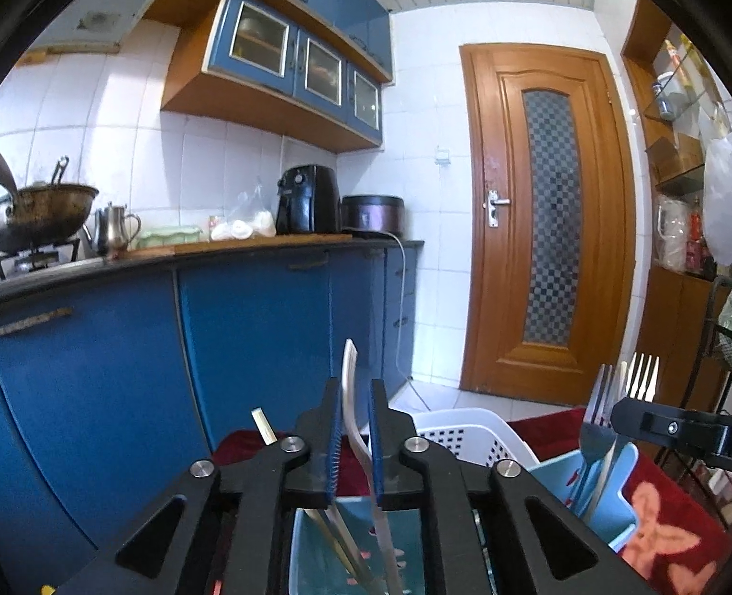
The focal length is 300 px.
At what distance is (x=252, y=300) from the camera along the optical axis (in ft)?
2.03

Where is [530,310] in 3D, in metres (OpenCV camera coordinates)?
(0.807, 0.056, 1.292)

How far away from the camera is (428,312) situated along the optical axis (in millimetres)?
1564

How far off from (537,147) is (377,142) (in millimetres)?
842

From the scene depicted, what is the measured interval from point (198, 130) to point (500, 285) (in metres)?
1.49

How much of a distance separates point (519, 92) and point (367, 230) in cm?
109.7

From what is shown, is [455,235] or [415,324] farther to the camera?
[415,324]

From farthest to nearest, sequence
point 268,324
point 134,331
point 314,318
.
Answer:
point 314,318, point 268,324, point 134,331

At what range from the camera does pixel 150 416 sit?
401 mm

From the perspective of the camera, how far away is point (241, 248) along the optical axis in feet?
1.80

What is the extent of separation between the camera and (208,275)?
1.677ft

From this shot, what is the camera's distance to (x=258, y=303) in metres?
0.63

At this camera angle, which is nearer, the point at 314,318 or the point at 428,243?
the point at 314,318

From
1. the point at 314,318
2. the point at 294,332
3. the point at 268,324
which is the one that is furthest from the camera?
the point at 314,318

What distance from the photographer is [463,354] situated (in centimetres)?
148.4

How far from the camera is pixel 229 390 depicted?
573mm

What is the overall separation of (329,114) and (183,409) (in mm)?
1174

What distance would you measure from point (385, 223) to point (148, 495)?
1319 mm

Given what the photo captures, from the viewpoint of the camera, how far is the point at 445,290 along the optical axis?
150.3 centimetres

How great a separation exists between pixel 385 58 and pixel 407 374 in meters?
1.82

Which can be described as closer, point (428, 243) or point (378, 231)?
point (378, 231)

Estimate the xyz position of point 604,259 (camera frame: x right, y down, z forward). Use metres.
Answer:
(1.144, -0.197, 1.064)

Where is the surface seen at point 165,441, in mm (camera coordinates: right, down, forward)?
(-387, 274, 425)
